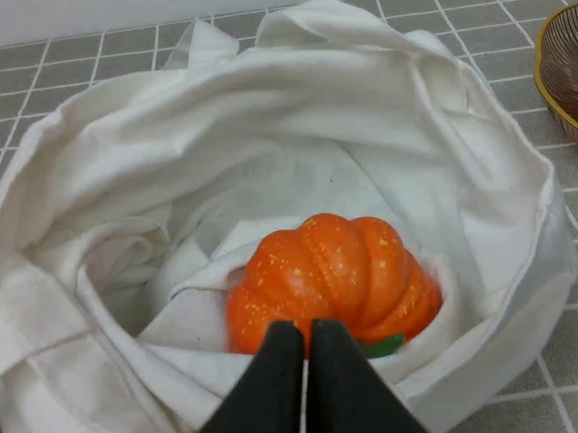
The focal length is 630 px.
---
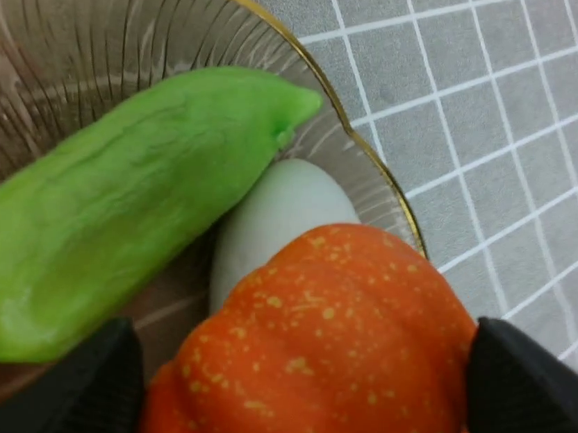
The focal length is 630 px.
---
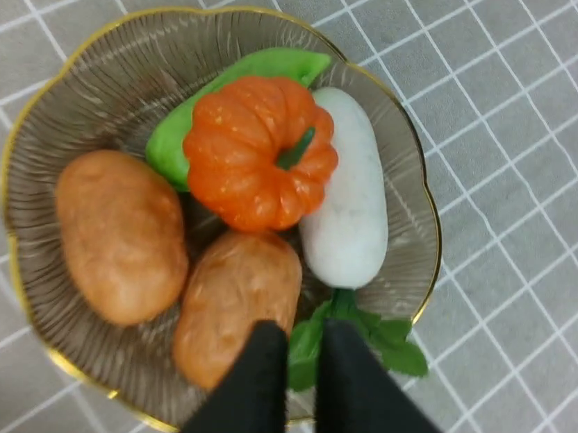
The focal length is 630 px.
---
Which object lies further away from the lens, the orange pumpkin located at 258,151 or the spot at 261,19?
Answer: It's the spot at 261,19.
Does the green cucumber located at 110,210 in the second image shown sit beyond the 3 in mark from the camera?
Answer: Yes
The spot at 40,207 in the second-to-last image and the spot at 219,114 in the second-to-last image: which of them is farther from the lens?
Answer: The spot at 219,114 in the second-to-last image is farther.
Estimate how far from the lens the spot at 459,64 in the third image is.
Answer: The spot at 459,64 in the third image sits about 18.0 in away.
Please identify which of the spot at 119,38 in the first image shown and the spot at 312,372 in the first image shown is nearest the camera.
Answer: Pretty sure it's the spot at 312,372 in the first image shown.
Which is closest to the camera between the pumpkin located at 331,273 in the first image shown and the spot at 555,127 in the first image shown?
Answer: Pretty sure it's the pumpkin located at 331,273 in the first image shown.
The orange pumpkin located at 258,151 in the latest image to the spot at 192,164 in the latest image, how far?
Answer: Around 1.3 in, point to point.
